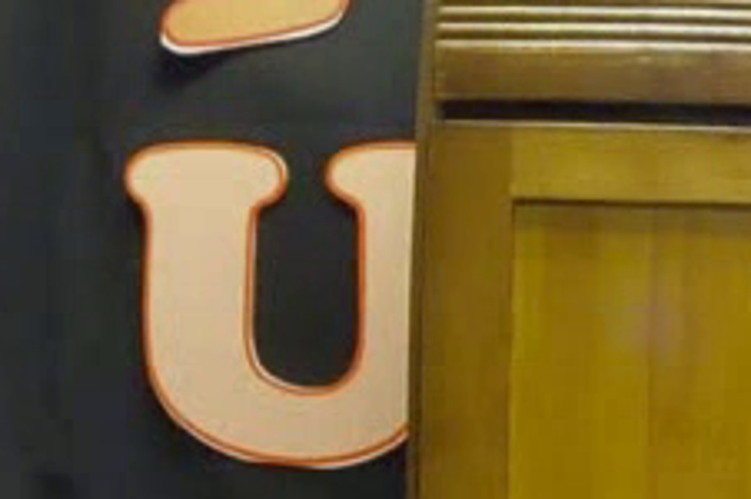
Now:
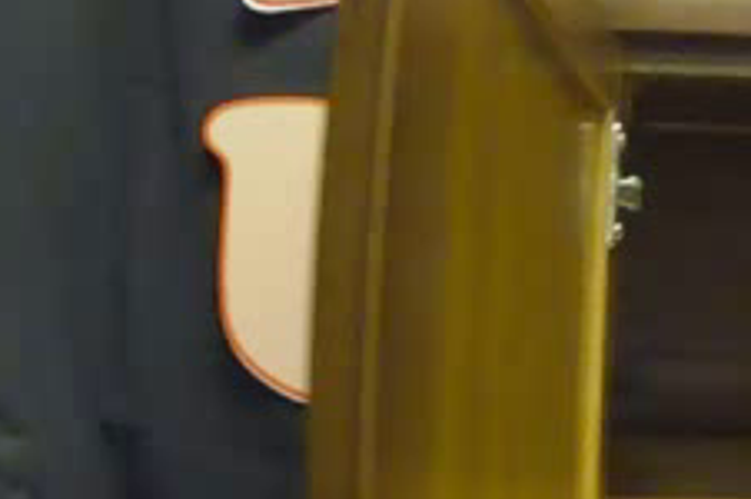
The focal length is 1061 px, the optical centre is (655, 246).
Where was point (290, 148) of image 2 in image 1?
[216, 196]
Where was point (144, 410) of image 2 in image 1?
[78, 460]
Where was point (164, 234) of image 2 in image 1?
[92, 283]
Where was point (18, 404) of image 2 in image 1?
out of view
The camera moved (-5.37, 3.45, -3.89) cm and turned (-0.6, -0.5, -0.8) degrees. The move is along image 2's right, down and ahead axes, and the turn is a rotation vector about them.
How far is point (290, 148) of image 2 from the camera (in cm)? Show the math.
Match in image 1: (216, 196)
Lens distortion: too large to triangulate
Depth ≈ 97.1 cm
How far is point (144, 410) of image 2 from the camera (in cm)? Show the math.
Match in image 1: (78, 460)
Lens distortion: too large to triangulate
Depth ≈ 98.2 cm
